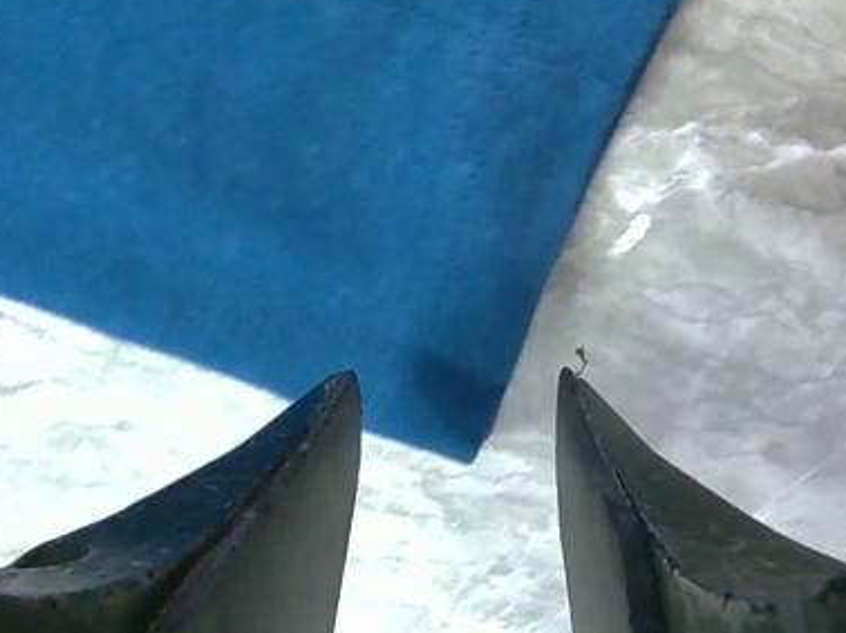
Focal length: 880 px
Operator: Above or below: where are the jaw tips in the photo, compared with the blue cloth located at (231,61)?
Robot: In the photo, the jaw tips are below the blue cloth located at (231,61).
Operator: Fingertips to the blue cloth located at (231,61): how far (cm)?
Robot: It's 7.0 cm.
